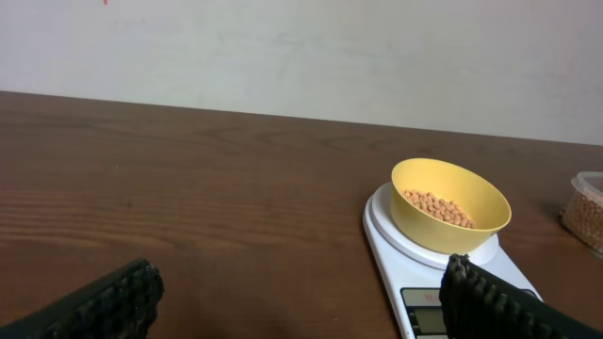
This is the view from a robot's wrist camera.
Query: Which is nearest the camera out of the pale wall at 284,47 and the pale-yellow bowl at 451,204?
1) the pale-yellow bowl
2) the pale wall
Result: 1
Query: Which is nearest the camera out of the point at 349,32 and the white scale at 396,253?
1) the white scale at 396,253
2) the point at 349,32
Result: 1
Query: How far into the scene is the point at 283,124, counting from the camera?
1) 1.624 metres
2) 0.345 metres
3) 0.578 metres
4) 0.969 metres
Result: 3
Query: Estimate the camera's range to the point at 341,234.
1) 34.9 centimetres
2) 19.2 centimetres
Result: 1
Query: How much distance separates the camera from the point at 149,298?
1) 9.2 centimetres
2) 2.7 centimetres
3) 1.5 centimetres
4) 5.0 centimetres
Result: 1
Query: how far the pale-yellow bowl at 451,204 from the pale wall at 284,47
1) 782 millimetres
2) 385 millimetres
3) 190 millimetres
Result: 2
